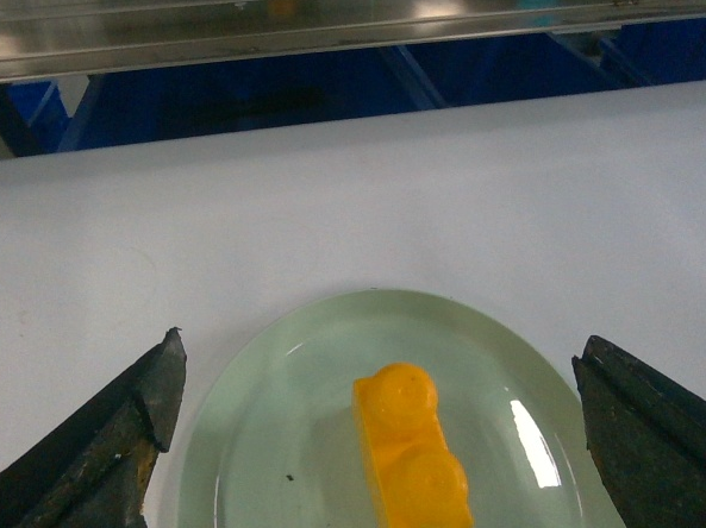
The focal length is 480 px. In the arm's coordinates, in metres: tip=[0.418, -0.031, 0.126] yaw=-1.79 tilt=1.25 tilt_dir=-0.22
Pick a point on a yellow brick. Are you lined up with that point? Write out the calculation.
Yellow brick: at (411, 457)
Where the gripper would land, going straight down: (362, 490)
Error right in the picture ≈ 0.017 m
Error up in the picture ≈ 0.006 m
Picture right, in the arm's axes = (cos(yaw), sin(yaw)) = (cos(-1.79), sin(-1.79)) = (-0.217, -0.976)
Picture up, in the arm's axes = (-sin(yaw), cos(yaw)) = (0.976, -0.217)
Move = error right × picture right + error up × picture up = 0.017 × (-0.217, -0.976) + 0.006 × (0.976, -0.217) = (0.002, -0.018) m
Goal = tip + move = (0.418, -0.031) + (0.002, -0.018) = (0.420, -0.049) m
Distance to move = √(0.002² + (-0.018)²) = 0.018 m
Lined up (within 0.02 m)? 0.018 < 0.02, so yes
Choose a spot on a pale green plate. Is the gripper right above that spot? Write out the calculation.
Pale green plate: at (266, 434)
Where the gripper would land, going straight down: (362, 490)
Error right in the picture ≈ -0.042 m
Error up in the picture ≈ 0.033 m
Picture right, in the arm's axes = (cos(yaw), sin(yaw)) = (cos(-1.79), sin(-1.79)) = (-0.217, -0.976)
Picture up, in the arm's axes = (-sin(yaw), cos(yaw)) = (0.976, -0.217)
Move = error right × picture right + error up × picture up = -0.042 × (-0.217, -0.976) + 0.033 × (0.976, -0.217) = (0.041, 0.034) m
Goal = tip + move = (0.418, -0.031) + (0.041, 0.034) = (0.459, 0.003) m
Distance to move = √(0.041² + 0.034²) = 0.053 m
Lined up (within 0.02 m)? 0.053 ≥ 0.02, so no
